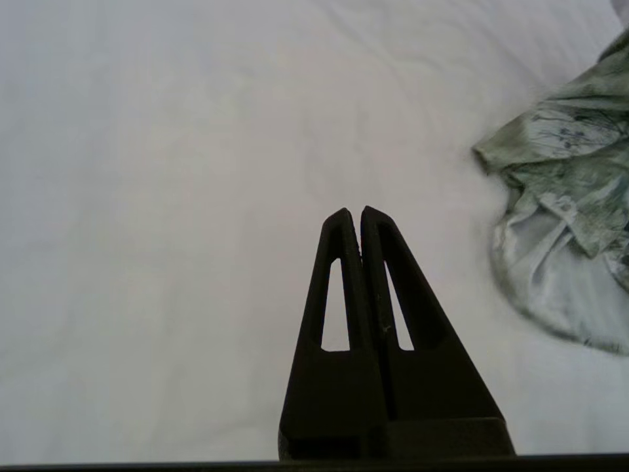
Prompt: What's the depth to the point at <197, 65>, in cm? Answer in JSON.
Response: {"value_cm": 44.7}

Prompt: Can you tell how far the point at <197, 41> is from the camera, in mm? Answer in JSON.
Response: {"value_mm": 458}

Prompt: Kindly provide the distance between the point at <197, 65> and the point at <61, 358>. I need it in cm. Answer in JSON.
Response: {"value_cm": 30.8}

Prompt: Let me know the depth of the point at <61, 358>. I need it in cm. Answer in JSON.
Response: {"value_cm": 30.3}

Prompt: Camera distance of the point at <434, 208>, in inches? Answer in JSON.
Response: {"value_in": 18.0}

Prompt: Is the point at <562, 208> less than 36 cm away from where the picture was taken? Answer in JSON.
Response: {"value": false}

